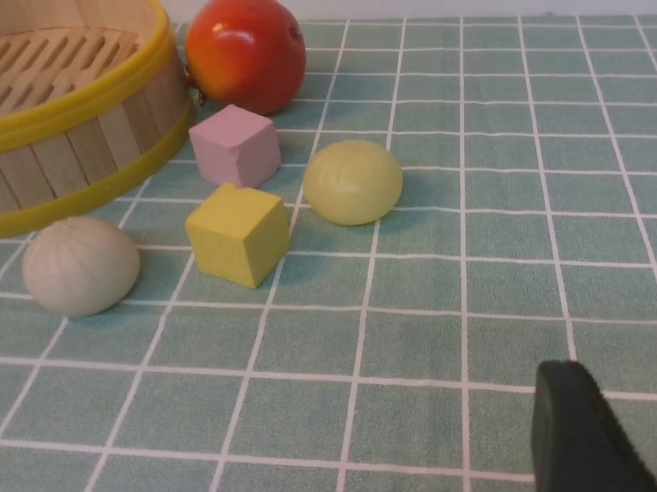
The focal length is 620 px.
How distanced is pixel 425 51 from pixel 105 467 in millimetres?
373

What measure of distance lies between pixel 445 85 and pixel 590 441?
39.6 cm

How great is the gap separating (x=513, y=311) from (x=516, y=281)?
0.067 ft

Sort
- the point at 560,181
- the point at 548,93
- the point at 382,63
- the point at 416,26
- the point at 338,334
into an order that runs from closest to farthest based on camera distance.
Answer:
the point at 338,334, the point at 560,181, the point at 548,93, the point at 382,63, the point at 416,26

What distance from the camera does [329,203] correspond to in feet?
1.086

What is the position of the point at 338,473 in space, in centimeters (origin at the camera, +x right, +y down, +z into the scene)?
(0.4, 8.9, 24.2)

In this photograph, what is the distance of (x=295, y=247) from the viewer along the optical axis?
0.339 meters

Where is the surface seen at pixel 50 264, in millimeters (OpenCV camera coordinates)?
(-127, 8, 298)

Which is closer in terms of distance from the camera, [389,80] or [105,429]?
[105,429]

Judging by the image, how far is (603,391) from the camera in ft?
0.832

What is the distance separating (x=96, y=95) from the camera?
349 millimetres

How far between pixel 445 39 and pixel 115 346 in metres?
0.351

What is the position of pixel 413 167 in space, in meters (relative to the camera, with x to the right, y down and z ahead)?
(0.052, -0.049, 0.381)

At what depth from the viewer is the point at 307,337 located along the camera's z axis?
11.50 inches

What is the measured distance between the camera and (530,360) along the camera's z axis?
269 mm

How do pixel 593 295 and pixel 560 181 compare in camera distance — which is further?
pixel 560 181

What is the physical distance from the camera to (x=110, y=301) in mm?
309

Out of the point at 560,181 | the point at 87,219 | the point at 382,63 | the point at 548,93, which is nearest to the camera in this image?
the point at 87,219

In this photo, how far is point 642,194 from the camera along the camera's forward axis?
1.125 ft

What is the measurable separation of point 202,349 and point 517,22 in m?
0.385

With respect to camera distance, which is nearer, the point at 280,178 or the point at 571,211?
the point at 571,211

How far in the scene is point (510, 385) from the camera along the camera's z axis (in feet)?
0.858

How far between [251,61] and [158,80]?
0.056 m
